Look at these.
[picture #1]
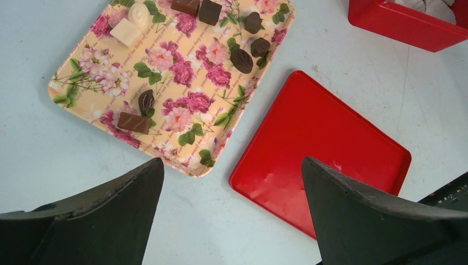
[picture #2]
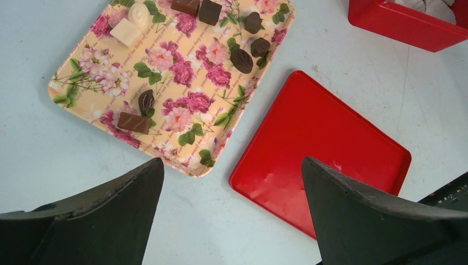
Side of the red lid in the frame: right.
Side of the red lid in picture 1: right.
